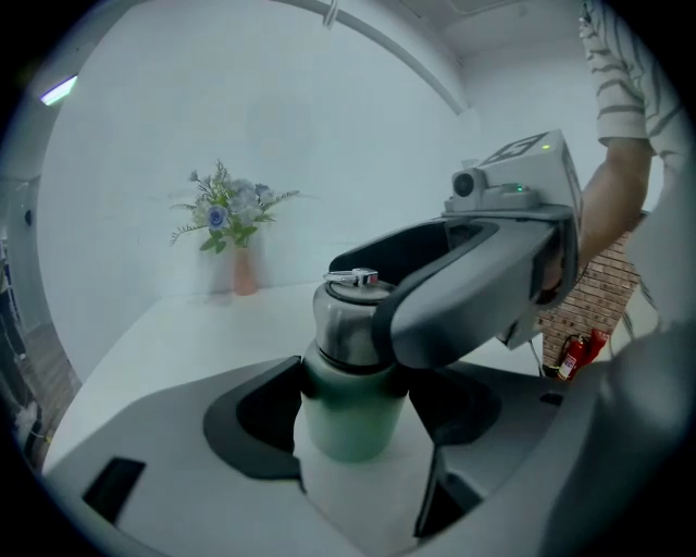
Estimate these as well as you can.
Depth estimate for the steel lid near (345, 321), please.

Looks like 76 millimeters.

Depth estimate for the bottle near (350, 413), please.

Looks like 87 millimeters.

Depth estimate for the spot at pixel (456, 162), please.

Looks like 941 millimeters.

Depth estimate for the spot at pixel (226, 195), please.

Looks like 279 millimeters.

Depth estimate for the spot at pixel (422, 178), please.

Looks like 753 millimeters.

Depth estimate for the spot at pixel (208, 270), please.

Looks like 365 millimeters.

